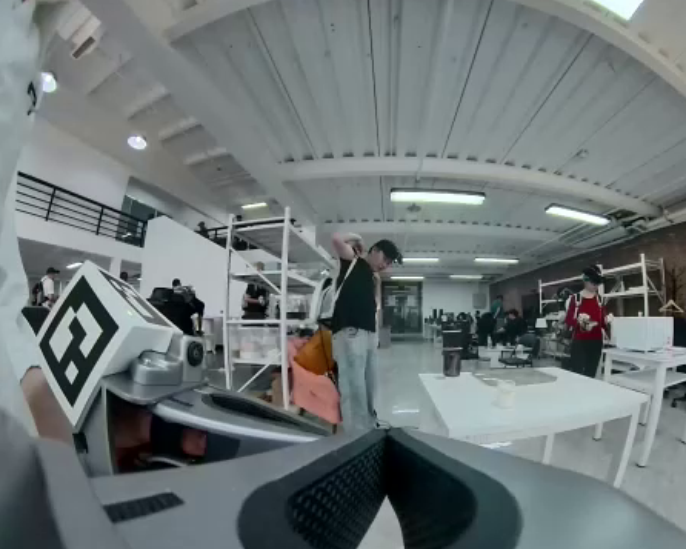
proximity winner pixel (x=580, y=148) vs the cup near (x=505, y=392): the cup near (x=505, y=392)
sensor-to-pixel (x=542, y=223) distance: 366 cm
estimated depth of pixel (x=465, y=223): 430 cm
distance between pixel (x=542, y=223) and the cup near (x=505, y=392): 486 cm
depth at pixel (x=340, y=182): 337 cm
